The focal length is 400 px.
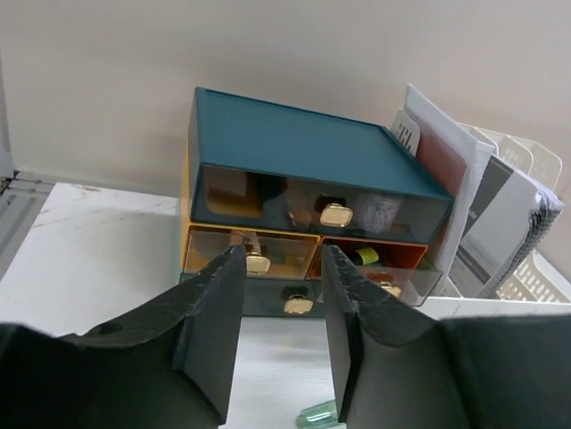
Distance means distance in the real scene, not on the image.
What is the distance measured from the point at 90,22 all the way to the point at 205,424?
65.7cm

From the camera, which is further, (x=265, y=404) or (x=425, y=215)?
(x=425, y=215)

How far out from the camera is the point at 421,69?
70.5 centimetres

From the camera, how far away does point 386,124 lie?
760 mm

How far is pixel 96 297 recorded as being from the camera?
517 mm

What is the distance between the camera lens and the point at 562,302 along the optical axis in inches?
26.18

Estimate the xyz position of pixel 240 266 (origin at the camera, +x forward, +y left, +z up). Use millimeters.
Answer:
(147, 17, -19)

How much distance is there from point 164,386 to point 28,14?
69.1 cm

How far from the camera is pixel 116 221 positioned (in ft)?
2.131

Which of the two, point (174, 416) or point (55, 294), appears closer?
point (174, 416)

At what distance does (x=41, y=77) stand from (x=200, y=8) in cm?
27.3

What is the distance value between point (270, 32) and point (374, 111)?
0.789ft

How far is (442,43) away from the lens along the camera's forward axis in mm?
682

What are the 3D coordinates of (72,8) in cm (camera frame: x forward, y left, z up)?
(57.5, 30.8, 29.8)

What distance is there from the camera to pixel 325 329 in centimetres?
57.8

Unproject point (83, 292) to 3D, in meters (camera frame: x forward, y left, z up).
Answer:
(0.520, 0.261, -0.100)

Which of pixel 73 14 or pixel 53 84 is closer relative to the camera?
pixel 73 14

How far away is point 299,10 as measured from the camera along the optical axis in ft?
2.033

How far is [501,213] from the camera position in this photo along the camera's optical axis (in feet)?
1.984

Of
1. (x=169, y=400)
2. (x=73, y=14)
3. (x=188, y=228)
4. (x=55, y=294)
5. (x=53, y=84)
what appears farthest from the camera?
(x=53, y=84)

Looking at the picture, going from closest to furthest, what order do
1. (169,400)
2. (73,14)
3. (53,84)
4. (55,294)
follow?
(169,400) < (55,294) < (73,14) < (53,84)

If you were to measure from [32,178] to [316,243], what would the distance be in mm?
533

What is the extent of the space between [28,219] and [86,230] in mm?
91
